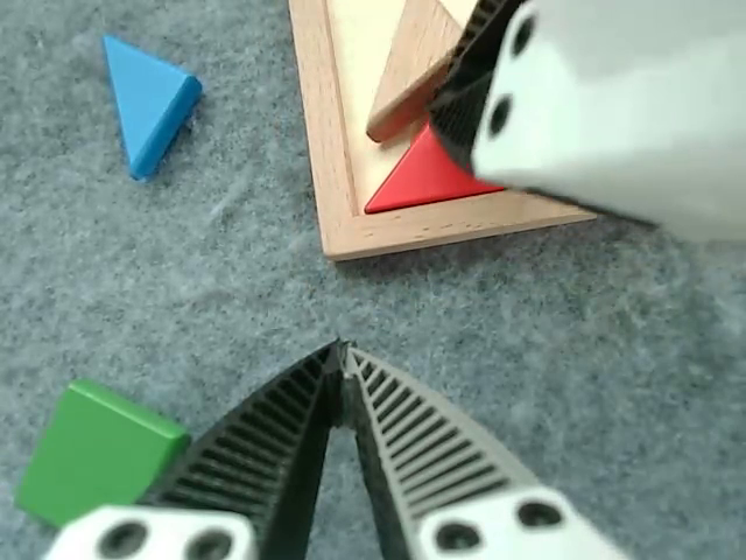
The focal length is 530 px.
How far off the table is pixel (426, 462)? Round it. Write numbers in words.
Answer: five centimetres
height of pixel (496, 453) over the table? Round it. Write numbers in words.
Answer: five centimetres
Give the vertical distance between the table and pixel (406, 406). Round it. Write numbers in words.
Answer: three centimetres
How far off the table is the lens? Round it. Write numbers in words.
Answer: fourteen centimetres
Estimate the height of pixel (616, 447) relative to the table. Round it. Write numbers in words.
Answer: zero centimetres
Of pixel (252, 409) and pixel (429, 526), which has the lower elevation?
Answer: pixel (252, 409)
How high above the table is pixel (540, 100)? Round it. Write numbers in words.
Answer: eight centimetres
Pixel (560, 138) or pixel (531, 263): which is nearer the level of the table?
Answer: pixel (531, 263)
